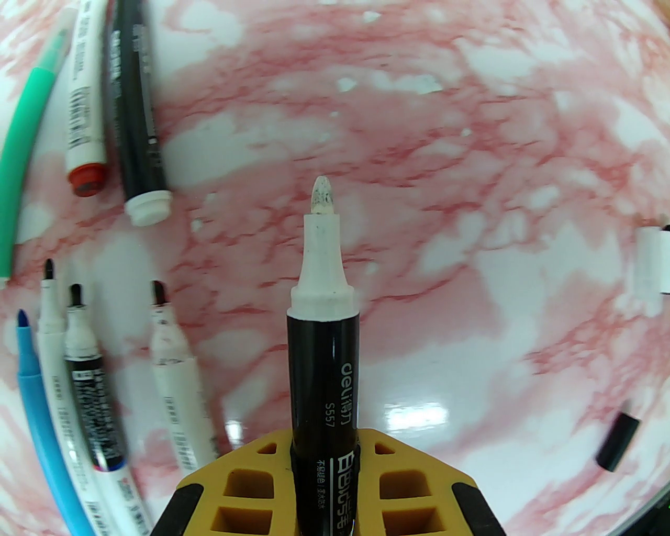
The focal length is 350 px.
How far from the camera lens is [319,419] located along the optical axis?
2.61 inches

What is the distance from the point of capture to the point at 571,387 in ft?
0.385

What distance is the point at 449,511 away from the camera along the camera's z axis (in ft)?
0.169

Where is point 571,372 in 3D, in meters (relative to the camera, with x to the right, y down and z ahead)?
(0.105, 0.044, 0.117)

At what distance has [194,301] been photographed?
0.358 feet

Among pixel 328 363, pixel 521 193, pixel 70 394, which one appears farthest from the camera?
pixel 521 193

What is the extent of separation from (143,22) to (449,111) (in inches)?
5.00

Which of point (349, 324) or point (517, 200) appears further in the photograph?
point (517, 200)

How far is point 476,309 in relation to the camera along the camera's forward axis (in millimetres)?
114

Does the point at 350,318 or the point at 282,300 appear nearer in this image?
the point at 350,318

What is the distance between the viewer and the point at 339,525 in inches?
2.72

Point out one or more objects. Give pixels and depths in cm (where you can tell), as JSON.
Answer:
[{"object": "green pen", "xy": [21, 158]}, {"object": "black pen", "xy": [321, 377], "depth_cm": 6.6}, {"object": "blue pen", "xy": [40, 398]}]

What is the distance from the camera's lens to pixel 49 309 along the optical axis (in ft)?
0.313

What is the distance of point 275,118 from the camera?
110mm

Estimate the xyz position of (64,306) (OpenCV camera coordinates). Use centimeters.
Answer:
(-10.0, 1.4, 10.6)

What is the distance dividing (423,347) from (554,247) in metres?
0.066

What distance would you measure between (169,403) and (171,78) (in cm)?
11.5

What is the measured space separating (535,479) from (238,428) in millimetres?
135
